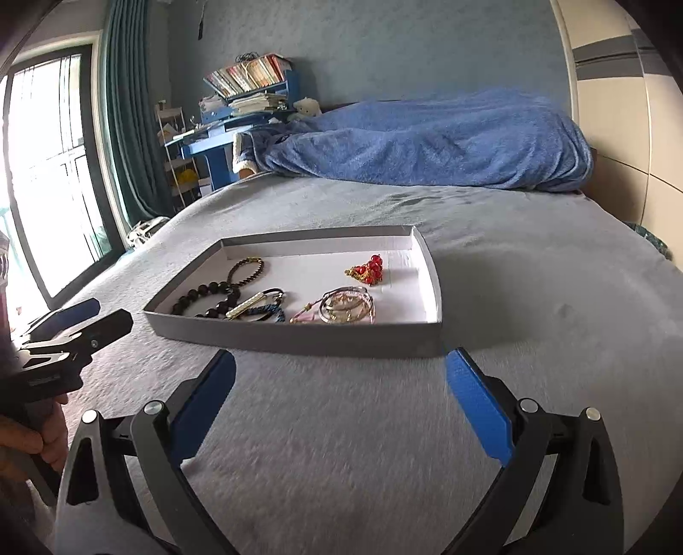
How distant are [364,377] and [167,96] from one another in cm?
266.6

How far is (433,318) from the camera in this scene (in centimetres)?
19.5

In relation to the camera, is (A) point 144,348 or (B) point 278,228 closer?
(A) point 144,348

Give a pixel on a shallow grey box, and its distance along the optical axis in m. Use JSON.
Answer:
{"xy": [299, 335], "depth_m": 0.195}

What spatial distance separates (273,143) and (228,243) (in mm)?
795

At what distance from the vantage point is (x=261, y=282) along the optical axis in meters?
0.321

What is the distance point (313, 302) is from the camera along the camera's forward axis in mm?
273

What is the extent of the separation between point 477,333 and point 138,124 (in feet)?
7.730

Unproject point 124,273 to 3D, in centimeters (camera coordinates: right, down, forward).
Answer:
(-42.3, -1.5, 39.1)

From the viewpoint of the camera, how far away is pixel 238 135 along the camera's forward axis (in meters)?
0.909

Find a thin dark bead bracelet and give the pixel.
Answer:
(248,269)

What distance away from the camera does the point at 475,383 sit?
82 millimetres

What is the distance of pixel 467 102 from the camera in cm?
81.3

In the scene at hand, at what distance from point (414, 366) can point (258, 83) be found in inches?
72.70

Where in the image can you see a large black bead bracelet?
(205,299)

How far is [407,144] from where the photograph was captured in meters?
0.779

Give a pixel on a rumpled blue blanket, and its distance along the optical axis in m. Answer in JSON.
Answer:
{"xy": [427, 141], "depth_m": 0.762}

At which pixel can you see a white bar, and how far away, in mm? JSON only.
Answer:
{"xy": [246, 307], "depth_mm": 267}

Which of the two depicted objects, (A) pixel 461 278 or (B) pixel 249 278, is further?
(B) pixel 249 278

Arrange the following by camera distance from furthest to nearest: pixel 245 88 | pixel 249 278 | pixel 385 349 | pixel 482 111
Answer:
pixel 245 88 → pixel 482 111 → pixel 249 278 → pixel 385 349

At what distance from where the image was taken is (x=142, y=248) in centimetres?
49.4

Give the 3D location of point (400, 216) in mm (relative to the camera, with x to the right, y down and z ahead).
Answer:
(116, -120, 475)
